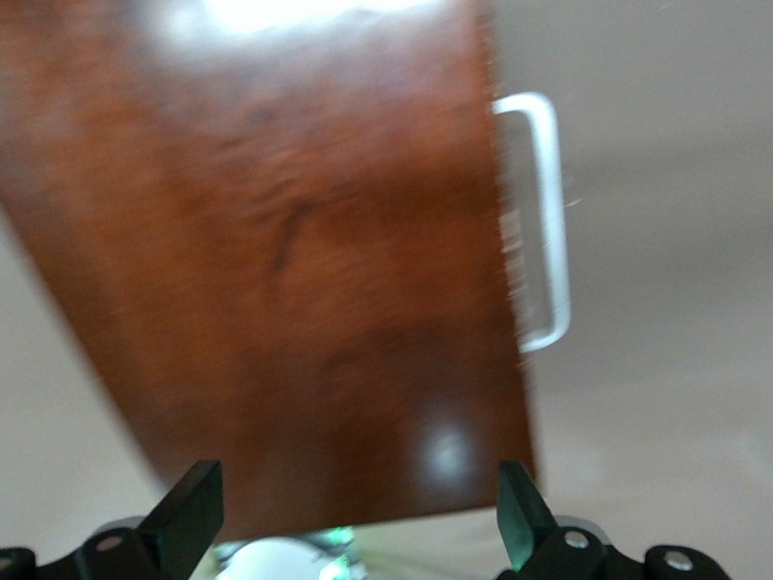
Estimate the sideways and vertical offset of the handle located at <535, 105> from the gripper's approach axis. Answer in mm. Right: 136 mm; up: 205 mm
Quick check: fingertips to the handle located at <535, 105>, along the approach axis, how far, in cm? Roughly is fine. ~26 cm
